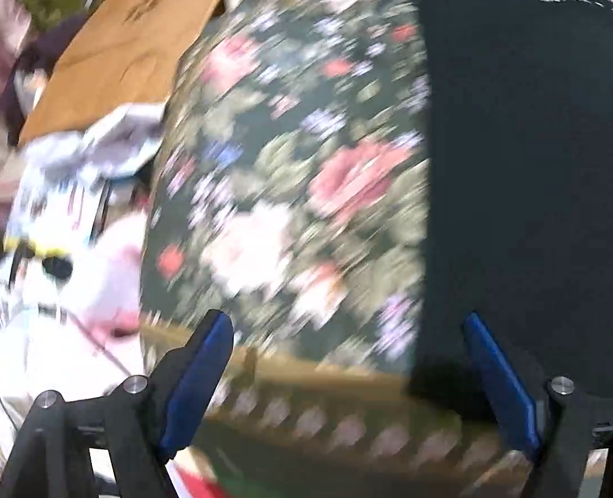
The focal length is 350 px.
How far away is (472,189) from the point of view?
14.5cm

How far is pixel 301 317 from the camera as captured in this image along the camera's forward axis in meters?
0.169

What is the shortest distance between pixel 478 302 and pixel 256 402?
11.1cm

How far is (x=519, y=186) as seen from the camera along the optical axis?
0.135m

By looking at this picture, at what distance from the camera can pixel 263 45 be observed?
0.844 feet

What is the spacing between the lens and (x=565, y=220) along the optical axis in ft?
0.390

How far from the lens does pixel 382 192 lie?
7.07 inches

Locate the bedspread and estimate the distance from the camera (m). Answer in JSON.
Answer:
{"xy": [291, 154], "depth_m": 0.225}

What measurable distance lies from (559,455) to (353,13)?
0.341 m

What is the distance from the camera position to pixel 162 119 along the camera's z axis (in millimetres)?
347

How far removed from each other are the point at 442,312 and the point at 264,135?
171 millimetres

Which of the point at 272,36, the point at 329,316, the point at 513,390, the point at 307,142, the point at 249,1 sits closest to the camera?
the point at 513,390

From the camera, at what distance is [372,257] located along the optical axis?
165 millimetres

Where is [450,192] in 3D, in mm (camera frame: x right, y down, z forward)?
(68, -27, 151)

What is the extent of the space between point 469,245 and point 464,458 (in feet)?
0.296

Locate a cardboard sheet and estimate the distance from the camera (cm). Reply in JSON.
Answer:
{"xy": [139, 31], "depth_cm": 41.8}

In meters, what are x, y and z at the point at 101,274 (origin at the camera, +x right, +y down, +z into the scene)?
(-0.196, 0.027, 0.285)

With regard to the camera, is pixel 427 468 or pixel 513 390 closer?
pixel 513 390

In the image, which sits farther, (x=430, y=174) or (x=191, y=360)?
(x=430, y=174)
